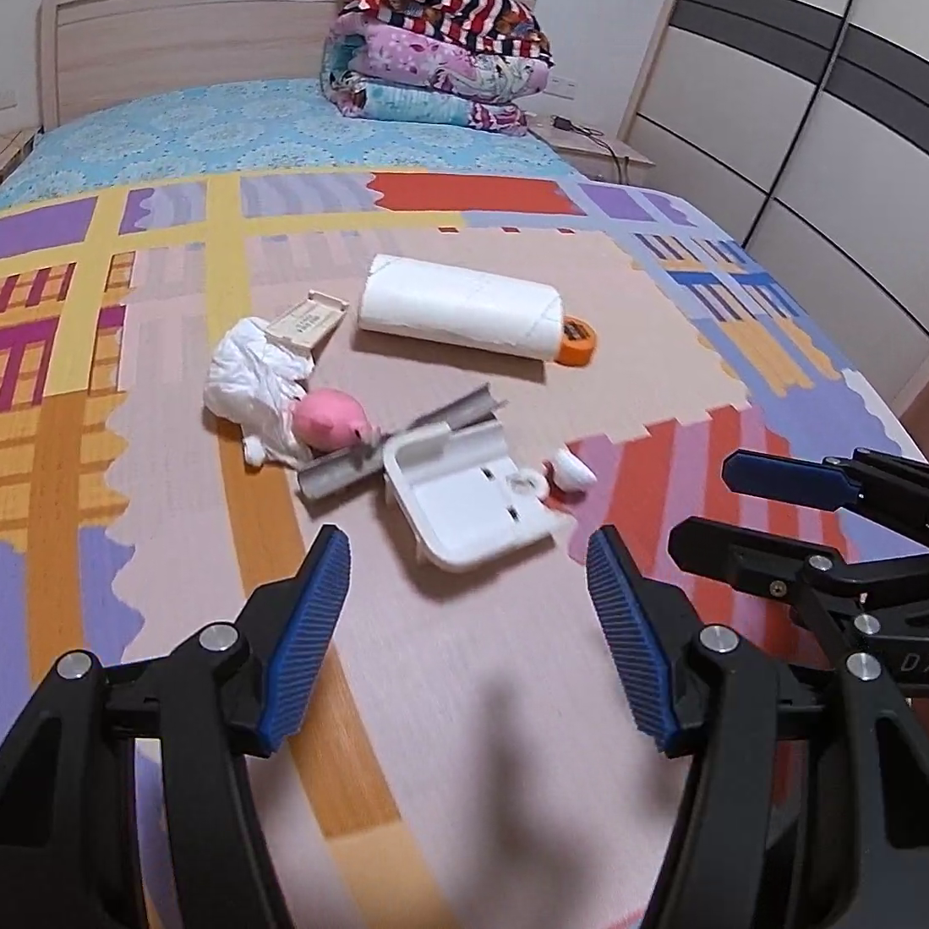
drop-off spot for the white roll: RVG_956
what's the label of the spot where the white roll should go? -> the white roll should go to RVG_956.
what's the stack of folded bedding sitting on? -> it's sitting on the bed, up by the headboard.
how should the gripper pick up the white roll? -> grip across its middle, without squeezing hard
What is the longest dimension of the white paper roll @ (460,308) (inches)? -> 3.9in
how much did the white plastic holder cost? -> can't tell the price from a photo
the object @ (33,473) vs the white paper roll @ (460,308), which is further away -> the white paper roll
